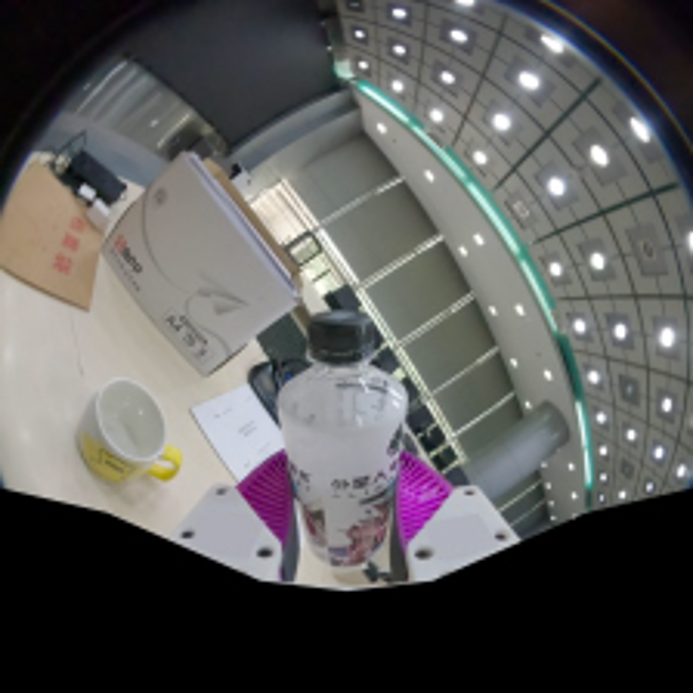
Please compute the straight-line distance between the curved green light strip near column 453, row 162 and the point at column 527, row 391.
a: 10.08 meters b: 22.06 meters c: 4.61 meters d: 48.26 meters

c

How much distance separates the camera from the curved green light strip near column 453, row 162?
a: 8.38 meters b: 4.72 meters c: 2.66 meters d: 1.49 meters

c

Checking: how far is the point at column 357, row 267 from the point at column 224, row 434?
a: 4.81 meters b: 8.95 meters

a

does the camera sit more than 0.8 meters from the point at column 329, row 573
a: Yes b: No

b

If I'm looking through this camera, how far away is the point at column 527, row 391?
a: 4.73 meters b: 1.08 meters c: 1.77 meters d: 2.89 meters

a

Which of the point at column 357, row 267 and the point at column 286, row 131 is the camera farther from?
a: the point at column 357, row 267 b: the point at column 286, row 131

a

